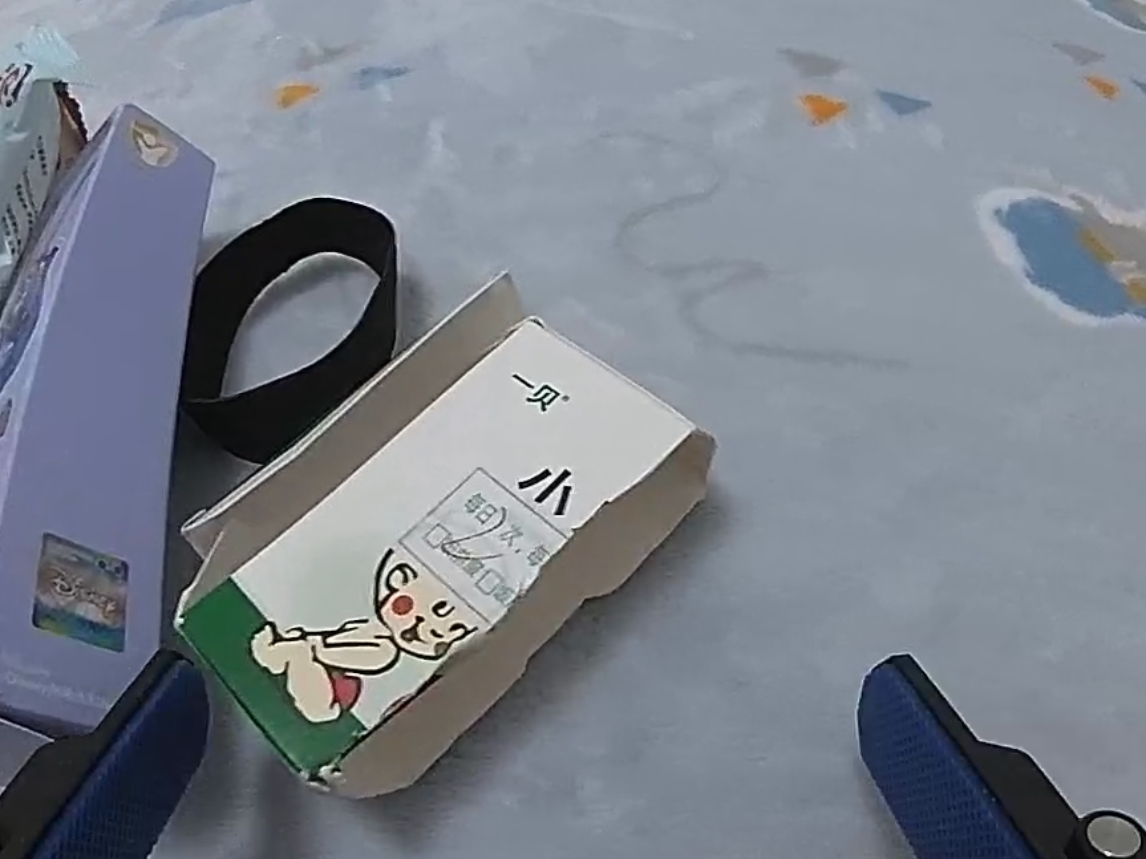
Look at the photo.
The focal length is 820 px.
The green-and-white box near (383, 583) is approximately 2 inches in width.
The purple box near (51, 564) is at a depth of 4 inches.
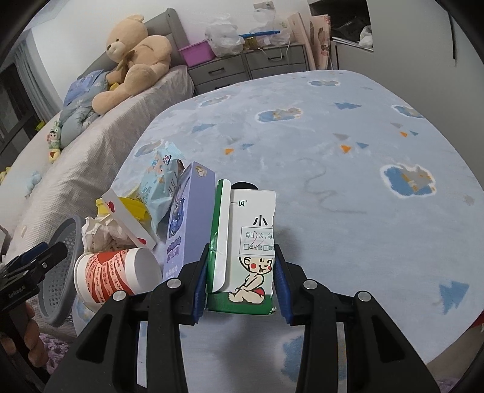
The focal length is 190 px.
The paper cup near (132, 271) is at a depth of 5 inches.
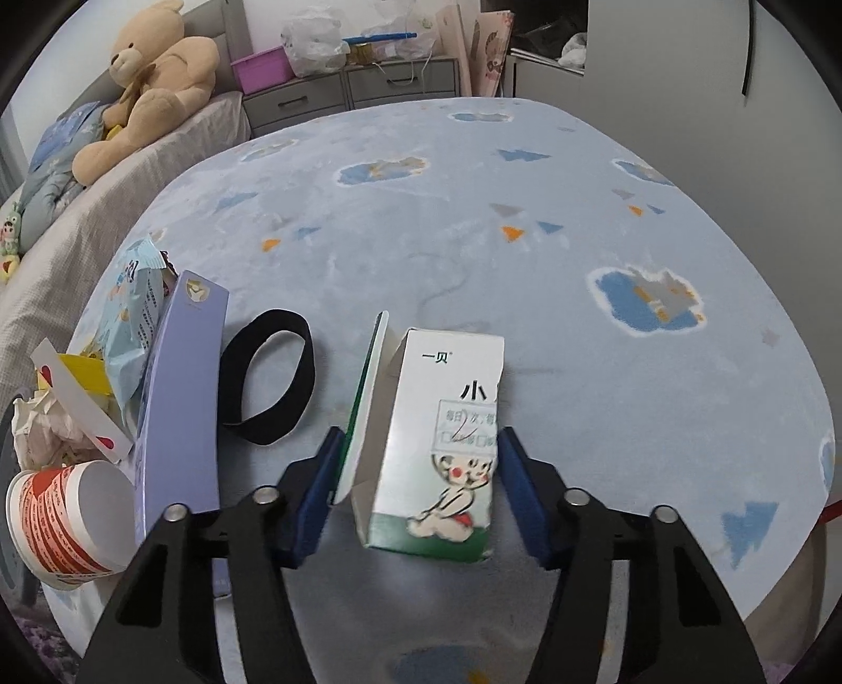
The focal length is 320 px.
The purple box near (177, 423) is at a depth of 4 inches.
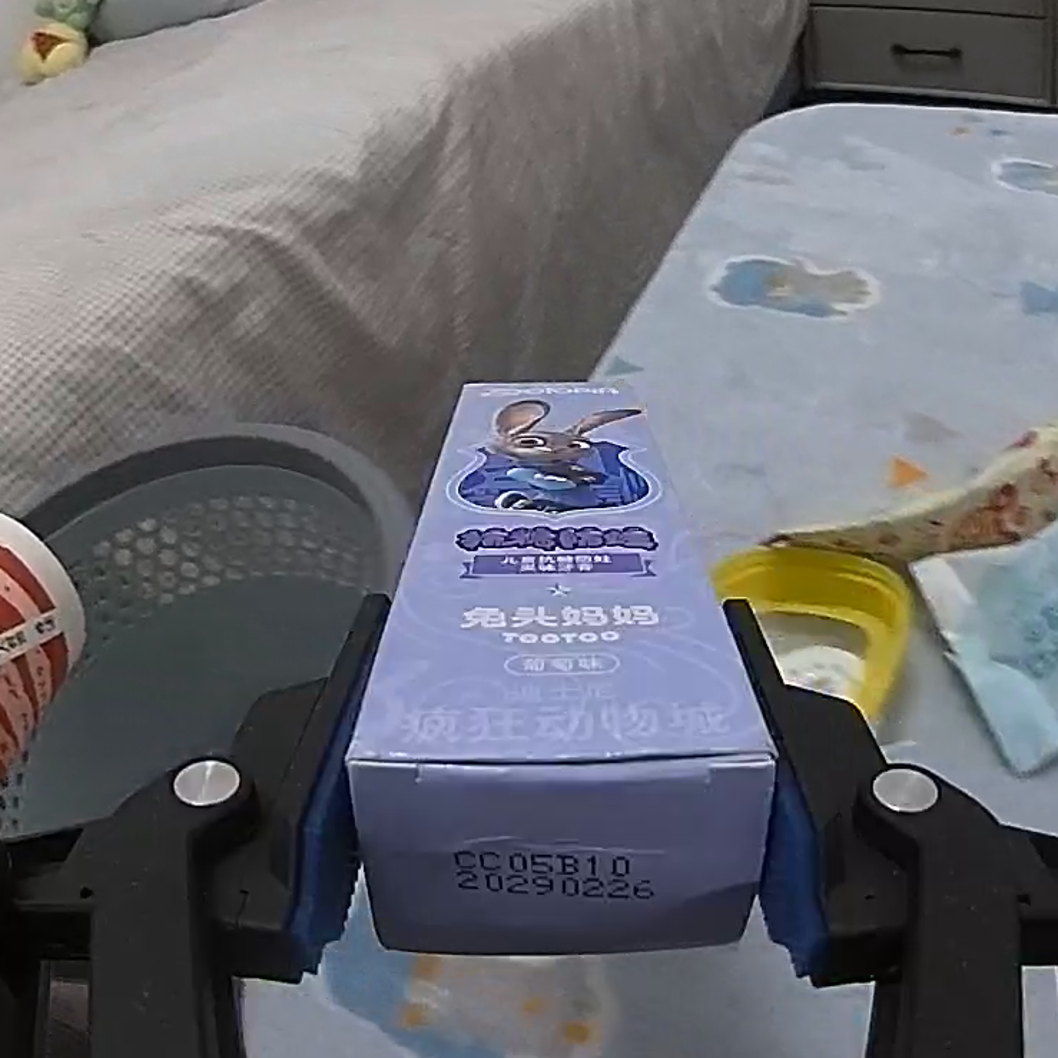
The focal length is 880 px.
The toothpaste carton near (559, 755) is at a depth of 3 inches.
